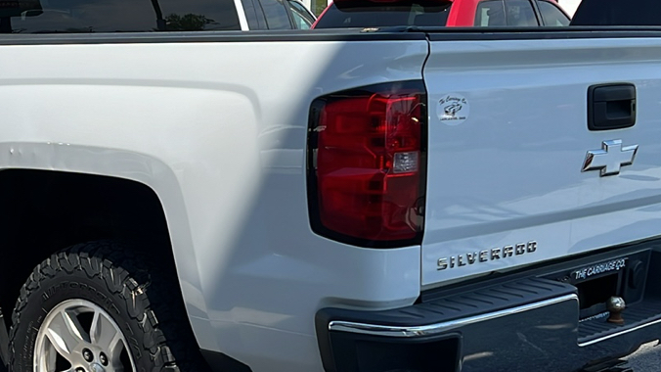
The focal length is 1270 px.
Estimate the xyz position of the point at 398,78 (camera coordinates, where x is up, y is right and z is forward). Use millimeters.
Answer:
(282, 177, 3380)

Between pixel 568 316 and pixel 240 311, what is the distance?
0.94 m

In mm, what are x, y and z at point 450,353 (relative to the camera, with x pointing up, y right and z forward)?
(-441, 312, 3396)

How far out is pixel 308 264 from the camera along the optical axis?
137 inches

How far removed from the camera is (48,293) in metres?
4.10

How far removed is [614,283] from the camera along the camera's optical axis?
167 inches

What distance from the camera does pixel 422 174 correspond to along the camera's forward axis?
343 centimetres

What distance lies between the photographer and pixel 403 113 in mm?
3380

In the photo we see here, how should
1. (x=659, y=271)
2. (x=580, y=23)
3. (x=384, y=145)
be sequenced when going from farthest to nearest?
1. (x=580, y=23)
2. (x=659, y=271)
3. (x=384, y=145)

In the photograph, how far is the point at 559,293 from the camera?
12.2ft

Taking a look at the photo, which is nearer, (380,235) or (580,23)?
(380,235)

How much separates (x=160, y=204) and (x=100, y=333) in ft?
1.73

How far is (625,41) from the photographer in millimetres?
4181

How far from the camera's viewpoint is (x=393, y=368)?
3.39 metres

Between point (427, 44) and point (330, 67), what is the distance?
27 centimetres

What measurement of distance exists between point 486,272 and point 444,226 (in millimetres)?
268

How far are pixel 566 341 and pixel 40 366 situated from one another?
171cm

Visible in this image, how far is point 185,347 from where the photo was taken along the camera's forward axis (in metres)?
3.86

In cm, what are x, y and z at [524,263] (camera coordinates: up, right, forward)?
(-23, 57, 386)

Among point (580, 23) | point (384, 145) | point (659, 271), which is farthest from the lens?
point (580, 23)

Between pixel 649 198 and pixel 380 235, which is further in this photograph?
pixel 649 198

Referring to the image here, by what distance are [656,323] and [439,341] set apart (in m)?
1.17
